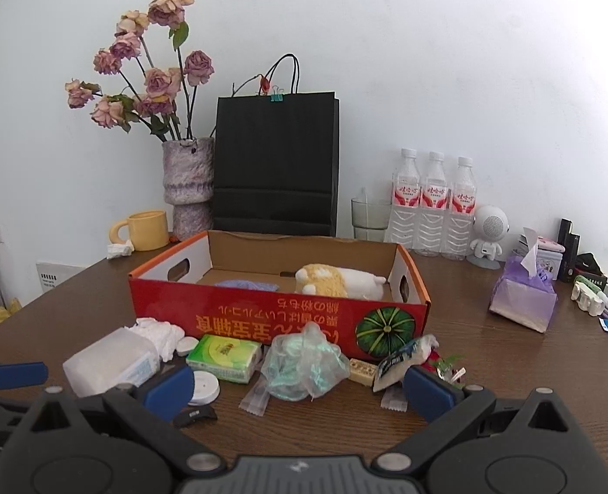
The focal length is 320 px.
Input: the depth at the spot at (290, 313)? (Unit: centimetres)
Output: approximately 31.2 centimetres
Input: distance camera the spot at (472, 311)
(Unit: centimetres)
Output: approximately 43.8 centimetres
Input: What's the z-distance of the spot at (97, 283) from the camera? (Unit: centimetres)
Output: approximately 50.6 centimetres
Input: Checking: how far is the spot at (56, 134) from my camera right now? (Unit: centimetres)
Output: approximately 85.7 centimetres
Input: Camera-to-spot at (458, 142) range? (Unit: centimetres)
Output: approximately 64.2 centimetres
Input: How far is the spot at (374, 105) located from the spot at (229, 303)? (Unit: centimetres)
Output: approximately 55.8 centimetres
